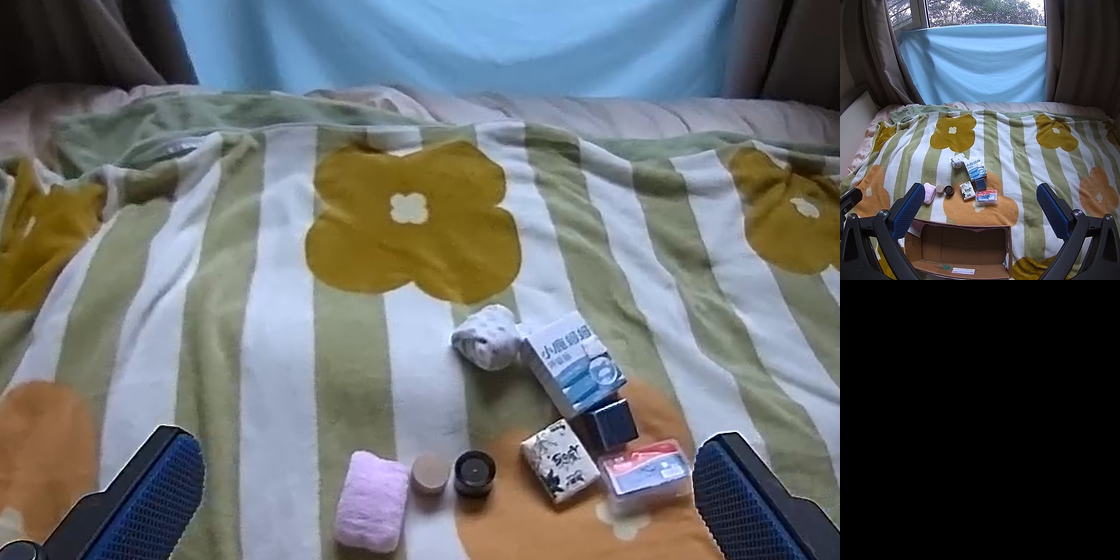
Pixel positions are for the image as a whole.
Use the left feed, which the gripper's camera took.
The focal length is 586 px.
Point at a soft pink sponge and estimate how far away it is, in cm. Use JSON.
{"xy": [372, 513], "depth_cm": 43.8}
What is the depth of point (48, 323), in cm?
49.2
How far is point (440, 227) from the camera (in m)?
0.66
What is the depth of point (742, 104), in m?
0.85
